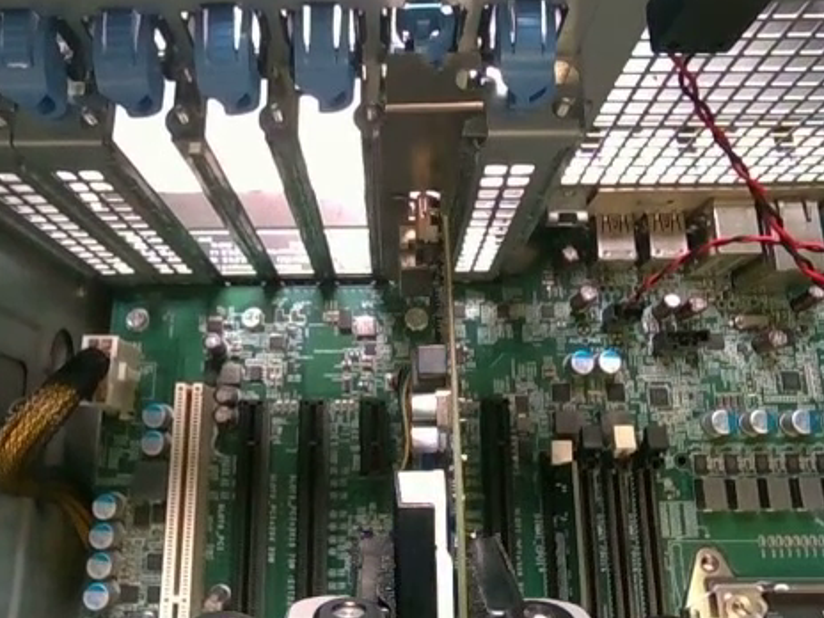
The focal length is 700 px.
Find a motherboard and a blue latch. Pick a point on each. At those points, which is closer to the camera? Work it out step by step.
Motherboard: pixel (714, 457), depth ≈ 23.3 cm
Blue latch: pixel (27, 63), depth ≈ 13.8 cm
Compare the depths: 13.8 < 23.3
Closer to the camera: blue latch
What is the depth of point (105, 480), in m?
0.236
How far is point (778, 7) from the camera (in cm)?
14.0
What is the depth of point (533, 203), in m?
0.184
